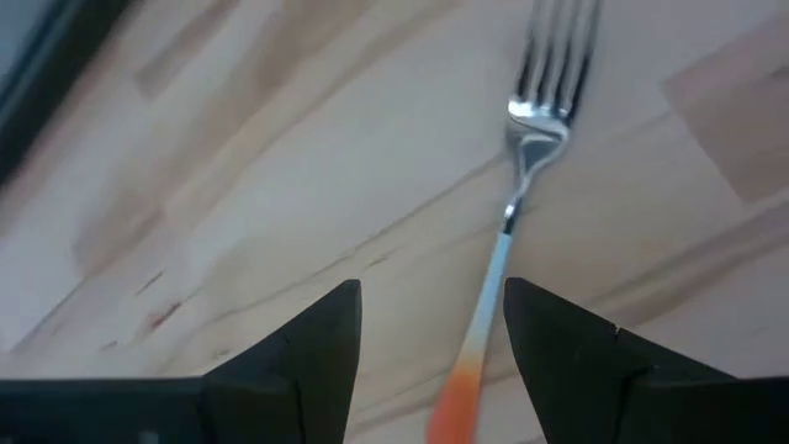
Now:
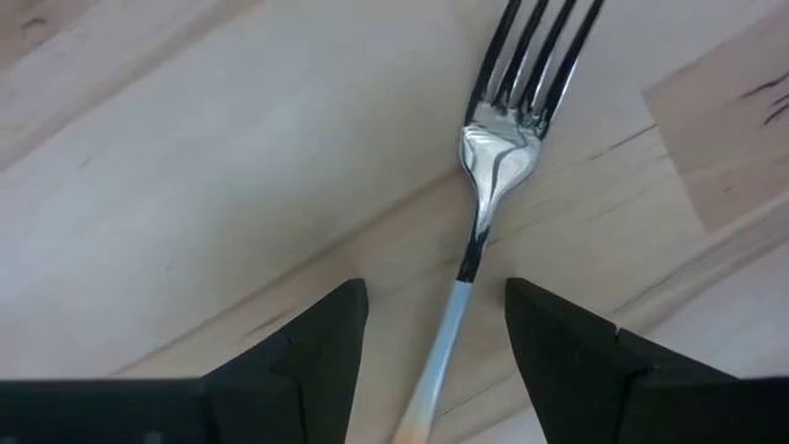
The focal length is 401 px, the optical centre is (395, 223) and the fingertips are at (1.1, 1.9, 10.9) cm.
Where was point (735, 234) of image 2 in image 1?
[779, 206]
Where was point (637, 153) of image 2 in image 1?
[660, 135]
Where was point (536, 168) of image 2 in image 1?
[566, 150]
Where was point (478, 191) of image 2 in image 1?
[519, 169]
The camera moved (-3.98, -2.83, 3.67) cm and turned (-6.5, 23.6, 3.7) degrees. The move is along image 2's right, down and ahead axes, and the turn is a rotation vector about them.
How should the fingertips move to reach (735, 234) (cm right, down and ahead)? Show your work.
Match in image 1: (779, 206)
Lens distortion: small
Corrected for the turn = (779, 206) rotated by (6.5, -23.6, -3.7) degrees = (542, 154)
Disparity in x = 542 - 735 = -193 px
Pixels from centre = 542 - 395 = 147 px
Depth = (focal length * move right - pixels from centre * move ahead) / disparity = (401 * (-3.98) - 147 * 3.67) / (-193) = (-1595.98 - 539.49) / (-193) = -2135.47 / (-193) = 11.1 cm
Right of the camera = (x - centre x) * depth / focal length = (735 - 395) * 11.1 / 401 = 9.4 cm
Down from the camera = (y - centre y) * depth / focal length = (234 - 223) * 11.1 / 401 = 0.3 cm
Offset = (right, down, depth) - fingertips = (9.4, 0.3, 11.1) - (1.1, 1.9, 10.9) = (8.3, -1.6, 0.2) cm
Between the fingers? no
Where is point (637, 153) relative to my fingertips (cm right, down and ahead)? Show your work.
Match in image 1: (660, 135)
Lens distortion: small
Corrected for the turn = (660, 135) rotated by (6.5, -23.6, -3.7) degrees = (463, 93)
Disparity in x = 463 - 637 = -174 px
Pixels from centre = 463 - 395 = 68 px
Depth = (focal length * move right - pixels from centre * move ahead) / disparity = (401 * (-3.98) - 68 * 3.67) / (-174) = (-1595.98 - 249.56) / (-174) = -1845.54 / (-174) = 10.6 cm
Right of the camera = (x - centre x) * depth / focal length = (637 - 395) * 10.6 / 401 = 6.4 cm
Down from the camera = (y - centre y) * depth / focal length = (153 - 223) * 10.6 / 401 = -1.9 cm
Offset = (right, down, depth) - fingertips = (6.4, -1.9, 10.6) - (1.1, 1.9, 10.9) = (5.3, -3.8, -0.3) cm
Between the fingers? no
